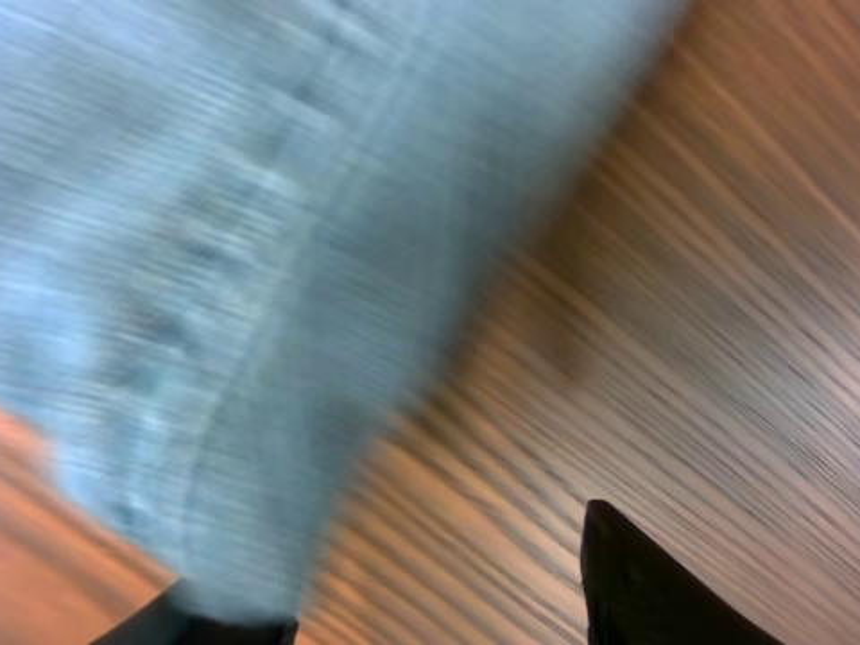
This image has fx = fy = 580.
(1) Lining up with the denim — what's the left/right and up/down move for the gripper (centimetres)?
Solution: About 3.8 centimeters to the left and 5.0 centimeters up.
(2) How far in front of the tool tip does the denim sit along the tool axis, ignoring sideways offset (centimetres)?
Solution: 2.5 centimeters ahead.
